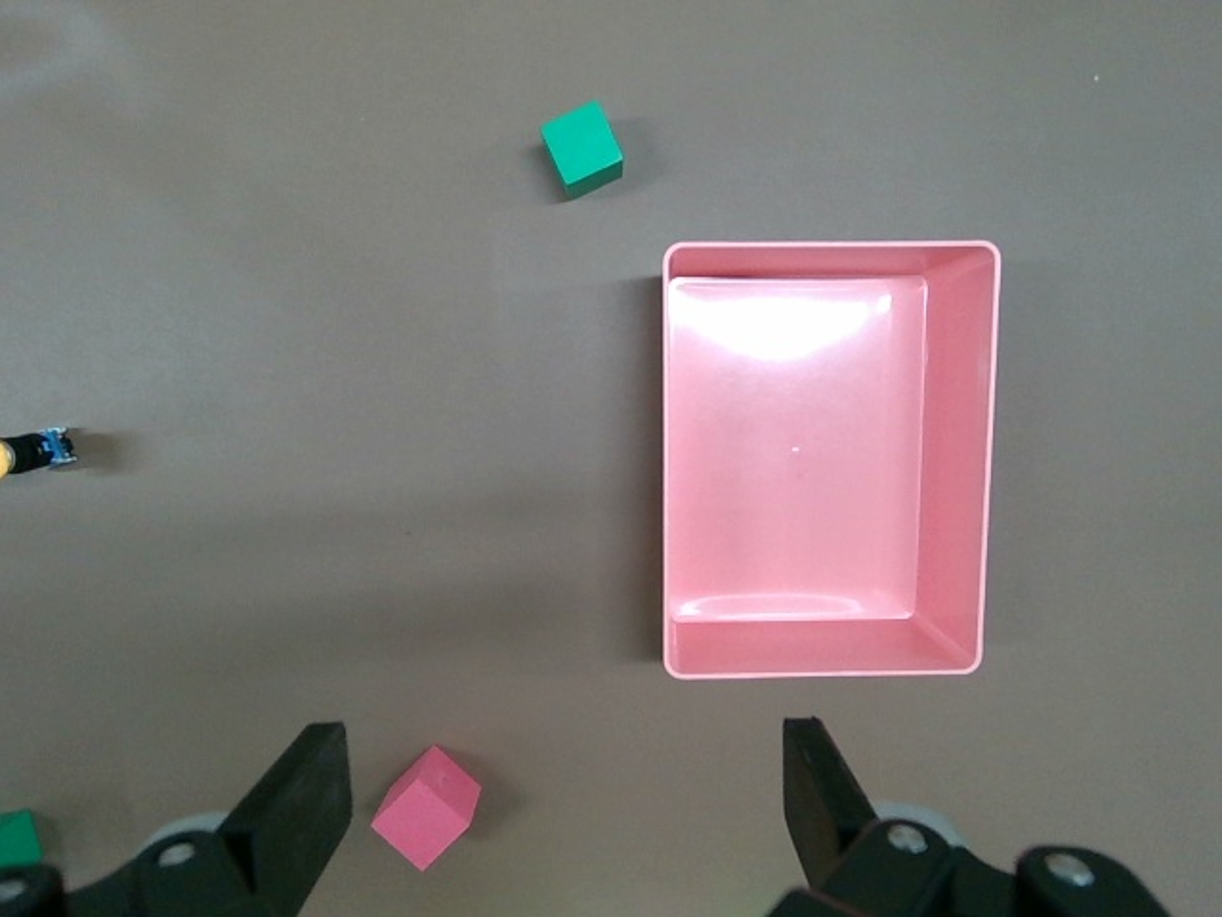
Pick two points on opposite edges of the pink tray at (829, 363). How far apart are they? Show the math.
Real size ≈ 25.3 cm
Edges: (665, 459), (988, 459)
Size in the image = 988 - 665 = 323 px
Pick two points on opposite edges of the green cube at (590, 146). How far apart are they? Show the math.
Real size ≈ 4.9 cm
Edges: (555, 162), (614, 136)
Size in the image = sqrt((614 - 555)^2 + (162 - 136)^2) = 64 px
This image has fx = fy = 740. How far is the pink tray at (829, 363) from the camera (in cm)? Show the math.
Depth = focal length * real size / size in the image = 740 * 25.3 / 323 = 58.0 cm
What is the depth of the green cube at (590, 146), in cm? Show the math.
Depth = focal length * real size / size in the image = 740 * 4.9 / 64 = 56.7 cm
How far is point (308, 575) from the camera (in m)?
0.655
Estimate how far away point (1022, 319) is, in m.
0.626
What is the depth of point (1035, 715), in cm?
66.9
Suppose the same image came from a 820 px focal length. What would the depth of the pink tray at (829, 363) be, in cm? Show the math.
Depth = focal length * real size / size in the image = 820 * 25.3 / 323 = 64.2 cm
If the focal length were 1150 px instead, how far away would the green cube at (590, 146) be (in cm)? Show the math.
Depth = focal length * real size / size in the image = 1150 * 4.9 / 64 = 88.0 cm
